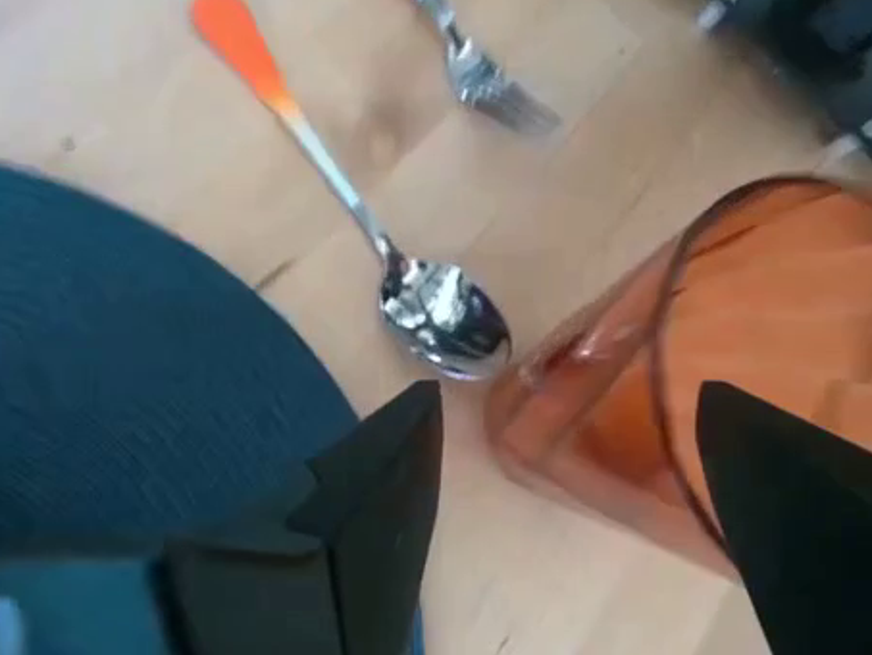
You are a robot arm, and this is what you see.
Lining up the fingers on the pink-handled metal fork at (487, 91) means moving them 1.7 centimeters left and 4.8 centimeters up.
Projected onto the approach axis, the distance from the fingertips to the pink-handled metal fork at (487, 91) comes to 23.9 centimeters.
